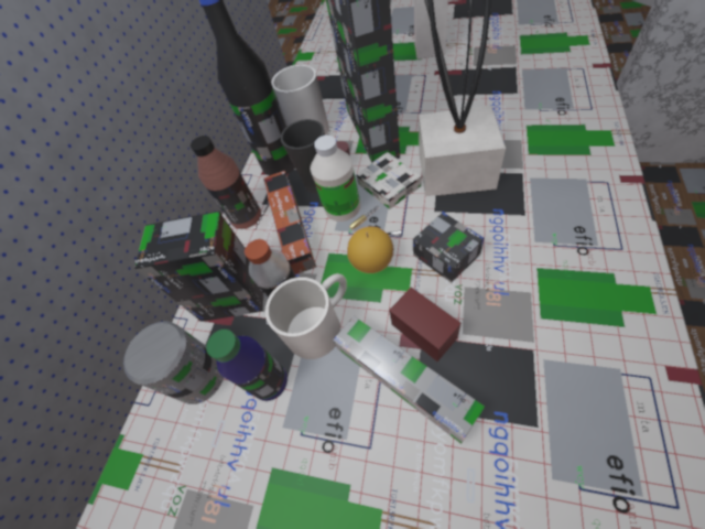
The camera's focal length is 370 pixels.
> How far away does the box at (x=409, y=379) sit from the point where this was shot? Roughly is fine.
It's roughly 0.43 m from the lens.
> How much larger is the depth of the surface at (x=109, y=33) than that of the bottle at (x=226, y=184)? Roughly is fine.
It's 0.25 m deeper.
> what depth is the cup at (x=304, y=154) at
Roughly is fine.
That's 0.58 m.
> Checking: how far is the surface at (x=354, y=442) from my camera right now? Roughly is fine.
Roughly 0.44 m from the viewpoint.
> Does the surface at (x=234, y=346) fall at a range of less than 0.5 m from the camera?
Yes.
> How far is the surface at (x=295, y=248) from me, looking through this camera? Roughly is fine.
It's 0.55 m away.
